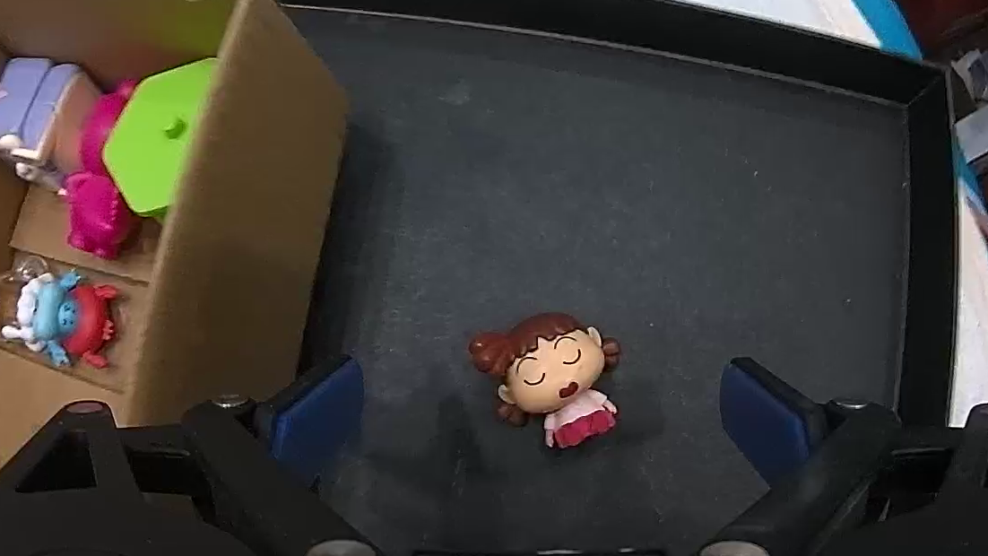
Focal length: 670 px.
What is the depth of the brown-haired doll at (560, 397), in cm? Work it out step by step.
Actual size: about 4.3 cm
Opposite edges: (533, 315), (576, 444)
Apparent size = sqrt((576 - 533)^2 + (444 - 315)^2) = 136 px
Depth = focal length * actual size / apparent size = 670 * 4.3 / 136 = 21.2 cm
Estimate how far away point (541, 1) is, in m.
0.243
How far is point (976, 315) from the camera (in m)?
0.226
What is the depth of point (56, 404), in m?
0.203
